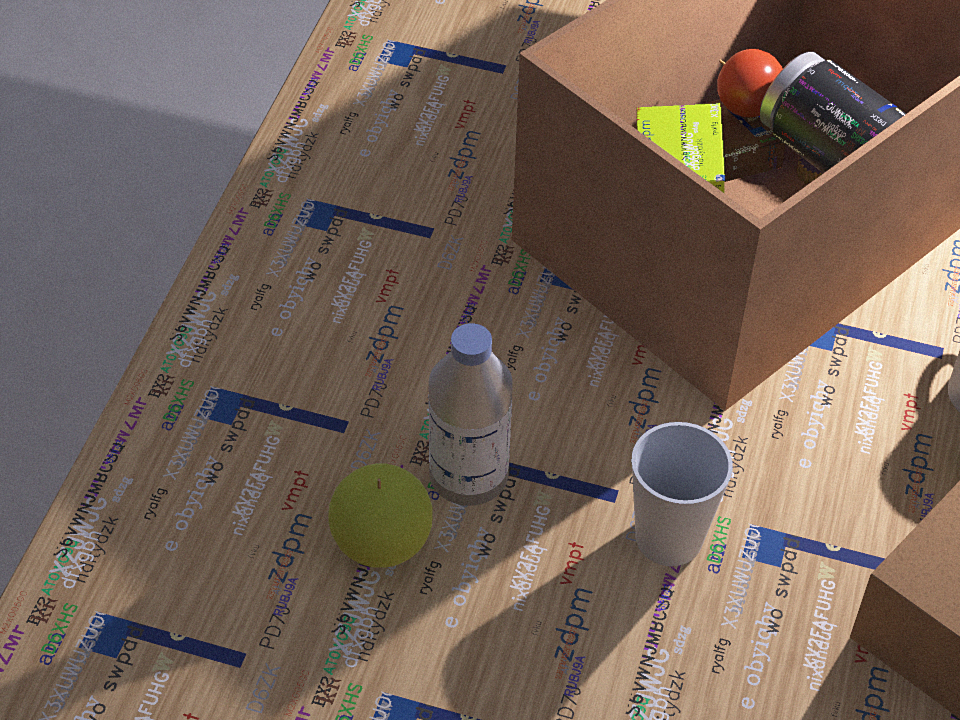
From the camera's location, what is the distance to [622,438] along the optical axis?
1514 millimetres

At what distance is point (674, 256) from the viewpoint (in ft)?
4.82

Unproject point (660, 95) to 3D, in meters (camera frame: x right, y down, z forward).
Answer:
(0.163, -0.240, 1.670)

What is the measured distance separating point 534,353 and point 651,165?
0.727 feet

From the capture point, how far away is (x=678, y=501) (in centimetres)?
135.1

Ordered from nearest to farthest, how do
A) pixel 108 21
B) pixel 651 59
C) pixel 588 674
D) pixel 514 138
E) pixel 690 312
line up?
1. pixel 588 674
2. pixel 690 312
3. pixel 651 59
4. pixel 514 138
5. pixel 108 21

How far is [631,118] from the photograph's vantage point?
5.439 feet

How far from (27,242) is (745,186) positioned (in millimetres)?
1285

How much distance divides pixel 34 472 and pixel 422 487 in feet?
3.60

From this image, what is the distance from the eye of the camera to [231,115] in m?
2.80

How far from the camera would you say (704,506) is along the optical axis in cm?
136.1

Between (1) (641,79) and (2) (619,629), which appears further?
(1) (641,79)

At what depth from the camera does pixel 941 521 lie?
1.36 meters

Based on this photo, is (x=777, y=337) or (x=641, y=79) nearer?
(x=777, y=337)

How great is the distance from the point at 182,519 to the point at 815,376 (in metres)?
0.54

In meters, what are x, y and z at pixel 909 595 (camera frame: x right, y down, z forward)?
(0.307, 0.168, 1.317)

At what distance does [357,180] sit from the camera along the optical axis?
5.568 feet

